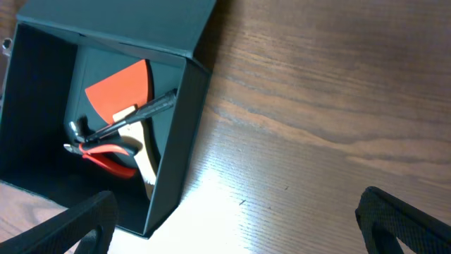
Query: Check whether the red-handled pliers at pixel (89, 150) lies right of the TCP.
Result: no
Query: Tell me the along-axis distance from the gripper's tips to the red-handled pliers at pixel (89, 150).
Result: 184mm
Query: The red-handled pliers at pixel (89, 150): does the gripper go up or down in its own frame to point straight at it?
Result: down
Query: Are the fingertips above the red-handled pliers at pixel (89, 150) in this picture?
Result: no
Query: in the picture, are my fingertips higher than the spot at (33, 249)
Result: yes
